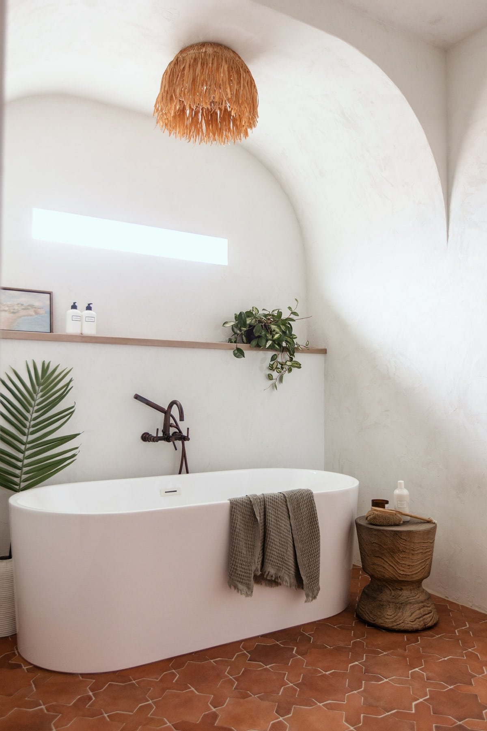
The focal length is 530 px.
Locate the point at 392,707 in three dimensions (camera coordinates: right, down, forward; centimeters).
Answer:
(50, 115, 178)

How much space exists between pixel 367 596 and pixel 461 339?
1.34 metres

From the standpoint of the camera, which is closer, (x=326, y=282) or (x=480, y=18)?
(x=480, y=18)

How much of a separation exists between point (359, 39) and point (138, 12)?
1.02 m

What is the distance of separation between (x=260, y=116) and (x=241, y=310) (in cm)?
121

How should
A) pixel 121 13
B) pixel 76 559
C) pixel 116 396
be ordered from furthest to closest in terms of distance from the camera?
pixel 116 396 → pixel 121 13 → pixel 76 559

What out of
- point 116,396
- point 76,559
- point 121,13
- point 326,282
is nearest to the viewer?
point 76,559

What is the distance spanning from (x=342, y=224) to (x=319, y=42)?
1.18 metres

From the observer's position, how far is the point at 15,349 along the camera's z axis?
104 inches

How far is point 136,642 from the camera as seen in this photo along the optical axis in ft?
6.64

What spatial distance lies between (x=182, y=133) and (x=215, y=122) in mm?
170

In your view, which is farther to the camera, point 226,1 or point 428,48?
point 428,48

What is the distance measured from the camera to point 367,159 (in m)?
3.01

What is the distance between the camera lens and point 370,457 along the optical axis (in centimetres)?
324

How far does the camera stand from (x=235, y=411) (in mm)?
3295

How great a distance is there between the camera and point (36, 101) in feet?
9.88

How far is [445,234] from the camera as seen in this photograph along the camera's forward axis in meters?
2.77

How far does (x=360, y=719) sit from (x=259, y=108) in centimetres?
299

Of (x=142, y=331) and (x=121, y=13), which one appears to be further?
(x=142, y=331)

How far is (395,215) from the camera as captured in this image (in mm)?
3039

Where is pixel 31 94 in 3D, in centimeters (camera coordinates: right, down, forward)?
(-120, -152, 299)

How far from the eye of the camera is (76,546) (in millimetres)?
1972

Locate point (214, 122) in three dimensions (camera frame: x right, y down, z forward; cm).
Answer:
(-14, -117, 256)
